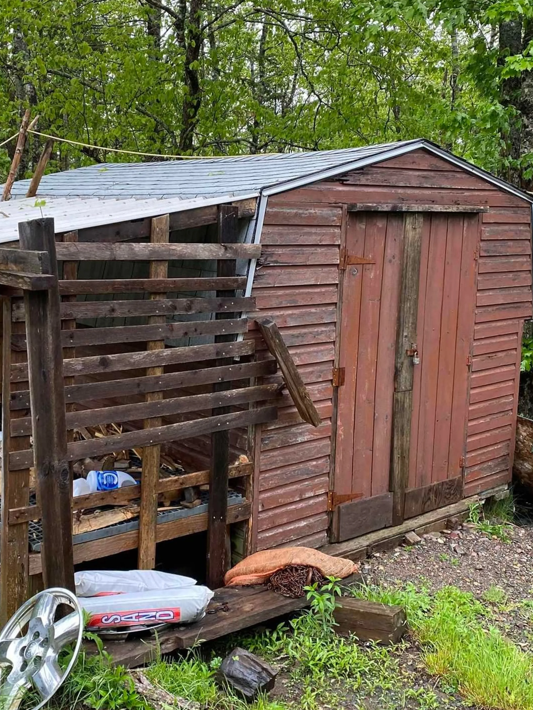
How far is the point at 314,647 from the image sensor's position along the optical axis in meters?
4.80

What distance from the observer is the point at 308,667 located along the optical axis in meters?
4.70

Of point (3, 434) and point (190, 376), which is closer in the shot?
point (3, 434)

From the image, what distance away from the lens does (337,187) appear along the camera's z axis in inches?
224

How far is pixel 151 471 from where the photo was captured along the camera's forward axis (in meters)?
4.87

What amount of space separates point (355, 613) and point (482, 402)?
3.35m

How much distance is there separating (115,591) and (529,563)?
4.02 metres

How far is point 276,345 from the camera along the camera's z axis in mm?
5217

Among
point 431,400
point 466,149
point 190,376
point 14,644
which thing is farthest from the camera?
point 466,149

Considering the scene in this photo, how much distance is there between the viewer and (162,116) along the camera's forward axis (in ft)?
41.9

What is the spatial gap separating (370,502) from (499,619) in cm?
139

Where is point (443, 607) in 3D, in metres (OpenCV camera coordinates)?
(1.27, 1.81, 5.46)

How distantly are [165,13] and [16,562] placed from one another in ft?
40.0

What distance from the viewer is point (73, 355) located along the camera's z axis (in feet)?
18.1

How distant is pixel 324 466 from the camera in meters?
6.01

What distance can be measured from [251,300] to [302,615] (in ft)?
7.22

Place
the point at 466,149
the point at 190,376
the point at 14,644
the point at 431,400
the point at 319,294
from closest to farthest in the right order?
the point at 14,644
the point at 190,376
the point at 319,294
the point at 431,400
the point at 466,149

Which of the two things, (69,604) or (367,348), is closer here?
(69,604)

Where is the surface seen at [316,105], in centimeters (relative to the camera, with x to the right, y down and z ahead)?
(94, -470, 1368)

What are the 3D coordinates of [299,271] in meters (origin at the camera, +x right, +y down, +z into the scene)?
(0.25, -0.64, 5.54)

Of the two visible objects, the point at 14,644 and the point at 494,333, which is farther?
the point at 494,333

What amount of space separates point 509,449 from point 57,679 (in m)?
5.82

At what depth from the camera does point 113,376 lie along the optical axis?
5.81 metres
